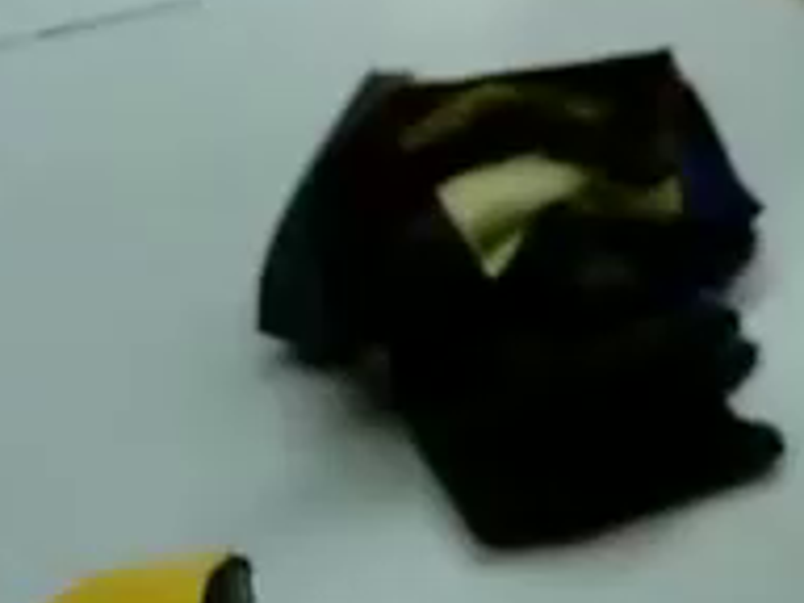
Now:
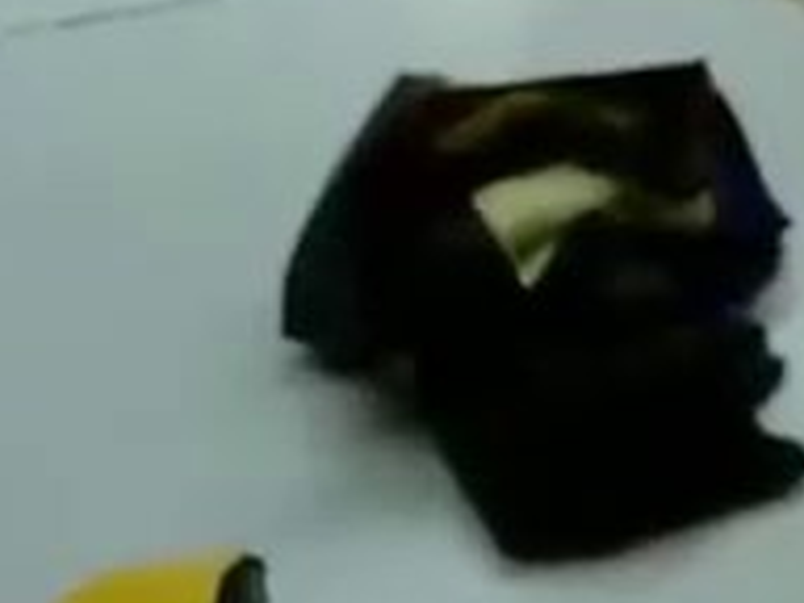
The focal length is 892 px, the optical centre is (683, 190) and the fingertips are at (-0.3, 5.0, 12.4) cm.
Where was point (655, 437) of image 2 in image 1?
[627, 424]
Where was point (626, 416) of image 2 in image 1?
[596, 403]
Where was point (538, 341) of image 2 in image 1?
[509, 331]
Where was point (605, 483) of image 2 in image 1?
[578, 471]
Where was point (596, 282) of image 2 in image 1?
[566, 272]
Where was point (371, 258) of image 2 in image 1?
[338, 253]
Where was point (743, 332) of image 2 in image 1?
[716, 318]
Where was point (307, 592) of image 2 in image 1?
[293, 588]
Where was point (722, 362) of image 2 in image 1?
[695, 347]
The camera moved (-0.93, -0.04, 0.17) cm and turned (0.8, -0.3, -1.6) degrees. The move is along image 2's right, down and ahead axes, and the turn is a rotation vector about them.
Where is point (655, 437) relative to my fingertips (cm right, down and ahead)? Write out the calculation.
In image 1: (627, 424)
Lens distortion: small
Without the rotation = (627, 424) rotated by (-0.8, 0.3, 1.6) degrees = (625, 436)
Shift in x = 625 − 655 = -30 px
Pixels from centre = 625 − 683 = -58 px
Depth = (focal length × move right − pixels from centre × move ahead) ÷ shift = (892 × (-0.93) − (-58) × 0.17) ÷ (-30) = (-829.56 − (-9.86)) ÷ (-30) = -819.7 ÷ (-30) = 27.3 cm
Right of the camera ≈ -0.9 cm
Down from the camera ≈ 7.8 cm
From the fingertips = (right, down, depth) − fingertips = (-0.9, 7.8, 27.3) − (-0.3, 5.0, 12.4) = (-0.6, 2.8, 14.9) cm
Would closing now pinch that exact spot? no
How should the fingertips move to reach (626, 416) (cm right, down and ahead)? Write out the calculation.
In image 1: (596, 403)
Lens distortion: small
Without the rotation = (596, 403) rotated by (-0.8, 0.3, 1.6) degrees = (594, 414)
Shift in x = 594 − 626 = -32 px
Pixels from centre = 594 − 683 = -89 px
Depth = (focal length × move right − pixels from centre × move ahead) ÷ shift = (892 × (-0.93) − (-89) × 0.17) ÷ (-32) = (-829.56 − (-15.13)) ÷ (-32) = -814.43 ÷ (-32) = 25.5 cm
Right of the camera ≈ -1.7 cm
Down from the camera ≈ 6.6 cm
From the fingertips = (right, down, depth) − fingertips = (-1.7, 6.6, 25.5) − (-0.3, 5.0, 12.4) = (-1.4, 1.6, 13.1) cm
Would closing now pinch that exact spot? no
